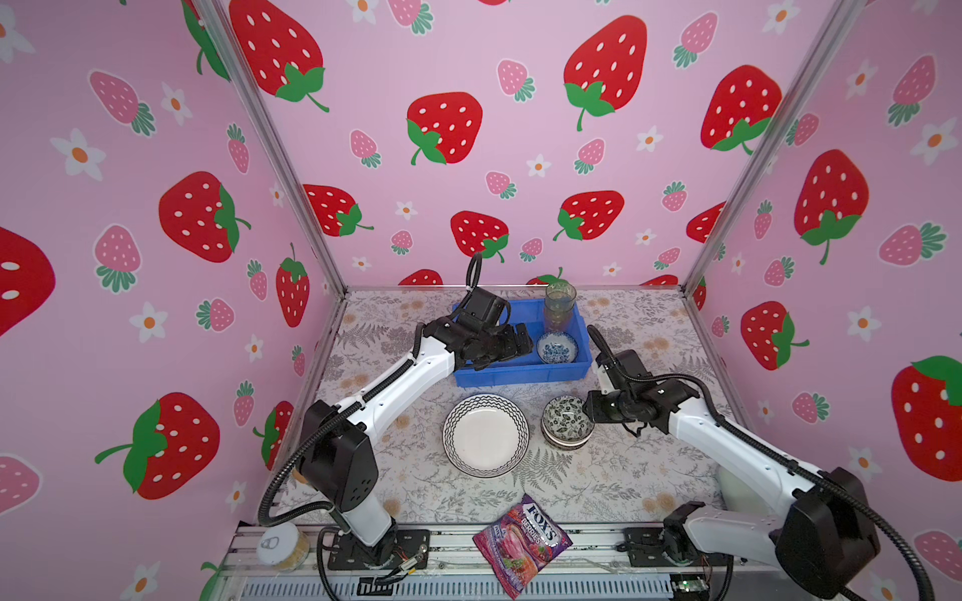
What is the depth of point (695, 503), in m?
0.688
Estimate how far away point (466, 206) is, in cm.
105.0
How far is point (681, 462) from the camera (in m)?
0.878
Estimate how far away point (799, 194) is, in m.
0.817
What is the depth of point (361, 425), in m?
0.453
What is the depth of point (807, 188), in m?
0.806
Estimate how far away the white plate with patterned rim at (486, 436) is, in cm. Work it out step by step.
Edge pixels: (455, 466), (516, 405)
Physical span ≈ 20.3 cm
Apparent span = √((516 - 455)² + (466 - 405)²) = 86 px
Focal length ≈ 370 px
Depth = focal length × physical span / apparent span = 370 × 20.3 / 86 = 87.3 cm
